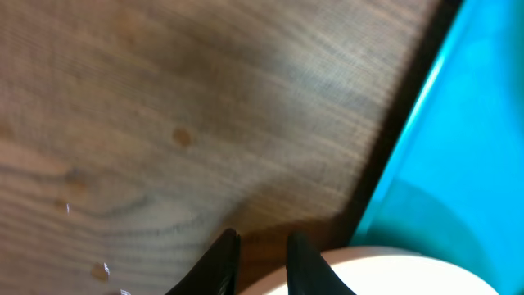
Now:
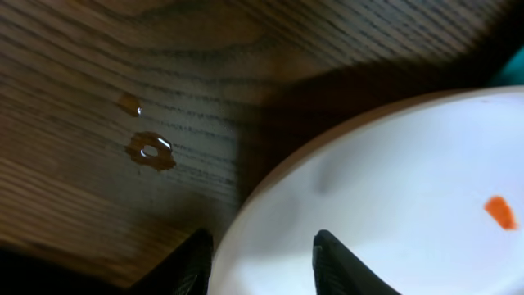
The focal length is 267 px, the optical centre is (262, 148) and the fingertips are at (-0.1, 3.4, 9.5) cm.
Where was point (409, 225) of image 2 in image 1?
out of view
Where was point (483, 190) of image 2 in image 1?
out of view
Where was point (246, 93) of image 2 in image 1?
[192, 254]
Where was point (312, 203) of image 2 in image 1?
out of view
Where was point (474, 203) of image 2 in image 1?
out of view
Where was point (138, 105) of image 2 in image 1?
[107, 272]
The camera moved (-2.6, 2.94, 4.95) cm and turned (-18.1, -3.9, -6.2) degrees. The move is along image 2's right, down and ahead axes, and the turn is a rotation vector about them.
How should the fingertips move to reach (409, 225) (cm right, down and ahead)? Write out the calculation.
In image 1: out of view, so can't triangulate
Depth: about 12.8 cm
Right of the camera = (x - centre x) * depth / focal length = (409 - 262) * 12.8 / 267 = 7.0 cm
Down from the camera = (y - centre y) * depth / focal length = (225 - 148) * 12.8 / 267 = 3.7 cm
Offset = (right, down, depth) - fingertips = (7.0, 3.7, 12.8) - (-0.1, 3.4, 9.5) = (7.1, 0.3, 3.3) cm
Between the fingers? no
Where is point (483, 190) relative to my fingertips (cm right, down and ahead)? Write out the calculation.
In image 1: out of view, so can't triangulate
Depth: about 11.6 cm
Right of the camera = (x - centre x) * depth / focal length = (483 - 262) * 11.6 / 267 = 9.6 cm
Down from the camera = (y - centre y) * depth / focal length = (190 - 148) * 11.6 / 267 = 1.8 cm
Offset = (right, down, depth) - fingertips = (9.6, 1.8, 11.6) - (-0.1, 3.4, 9.5) = (9.7, -1.6, 2.1) cm
Between the fingers? no
